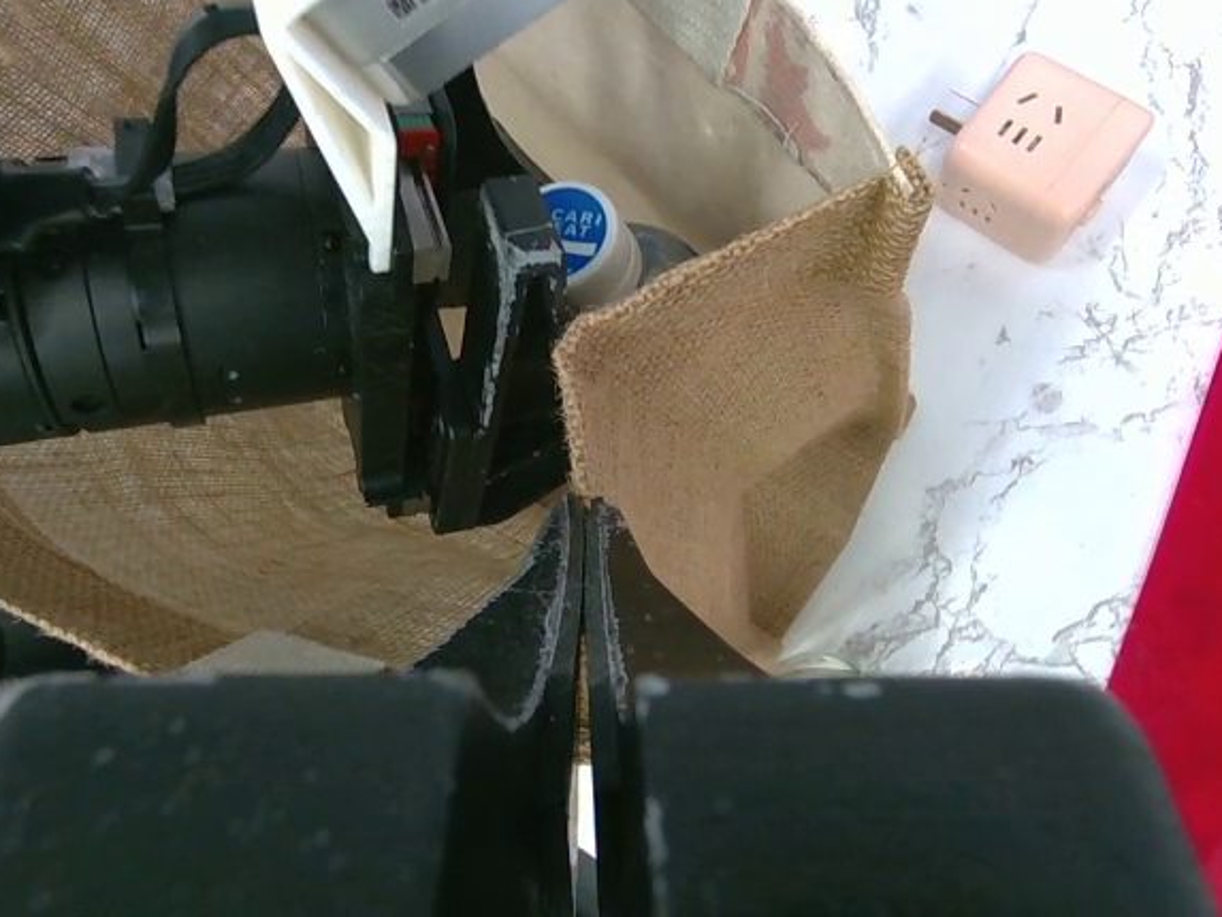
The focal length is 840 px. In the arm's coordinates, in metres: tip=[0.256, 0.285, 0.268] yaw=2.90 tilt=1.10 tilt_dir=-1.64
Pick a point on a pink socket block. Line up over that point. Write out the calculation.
Pink socket block: pixel (1031, 169)
Going straight down, the gripper lands at: (679, 542)
Offset right in the picture ≈ 0.118 m
Offset up in the picture ≈ 0.147 m
Picture right, in the arm's axes = (cos(yaw), sin(yaw)) = (cos(2.90), sin(2.90)) = (-0.971, 0.239)
Picture up, in the arm's axes = (-sin(yaw), cos(yaw)) = (-0.239, -0.971)
Move = offset right × picture right + offset up × picture up = 0.118 × (-0.971, 0.239) + 0.147 × (-0.239, -0.971) = (-0.150, -0.115) m
Goal = tip + move = (0.256, 0.285) + (-0.150, -0.115) = (0.106, 0.170) m
Length of the move = √((-0.150)² + (-0.115)²) = 0.189 m
Already lined up (within 0.02 m)? 0.189 ≥ 0.02, so no
